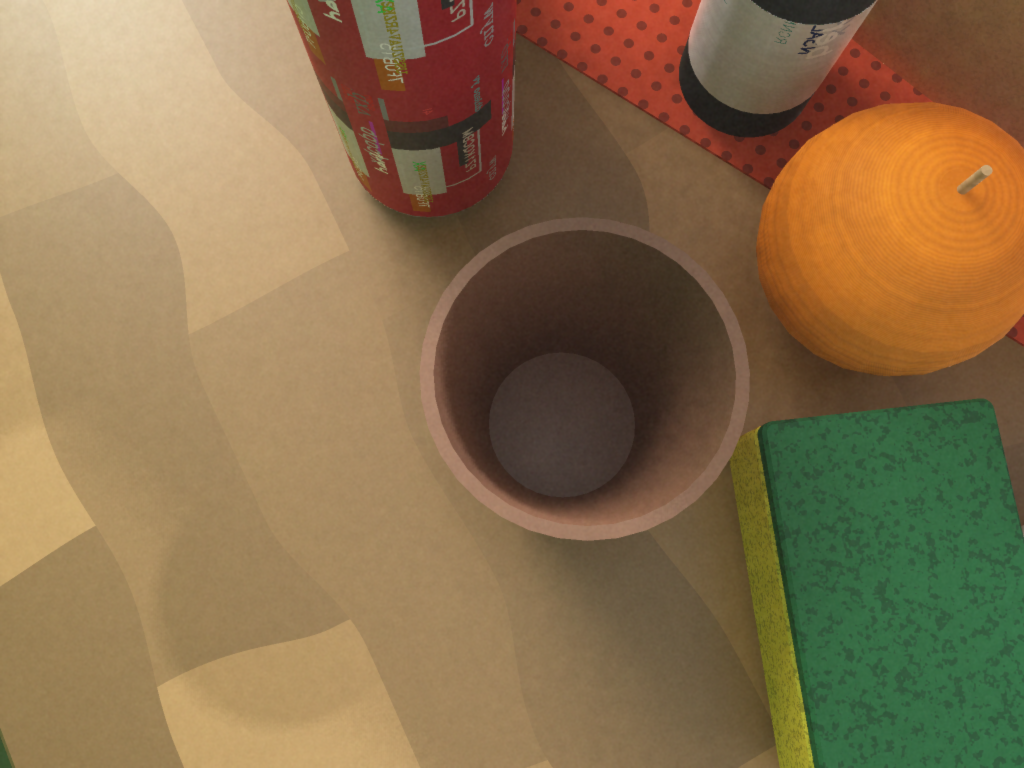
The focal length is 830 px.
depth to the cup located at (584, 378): 25 cm
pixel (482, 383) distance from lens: 23 cm
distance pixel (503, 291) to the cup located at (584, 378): 6 cm
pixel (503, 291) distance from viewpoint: 20 cm
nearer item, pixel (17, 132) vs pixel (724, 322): Pixel (724, 322)
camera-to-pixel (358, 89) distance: 19 cm
